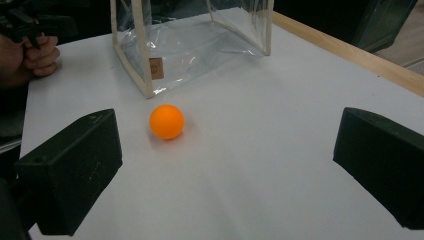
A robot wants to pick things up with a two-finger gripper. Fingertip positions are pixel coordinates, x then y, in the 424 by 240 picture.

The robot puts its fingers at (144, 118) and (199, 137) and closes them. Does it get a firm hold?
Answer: Yes

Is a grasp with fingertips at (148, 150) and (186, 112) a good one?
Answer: Yes

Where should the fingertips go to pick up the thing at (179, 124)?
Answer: [[148, 118], [192, 141]]

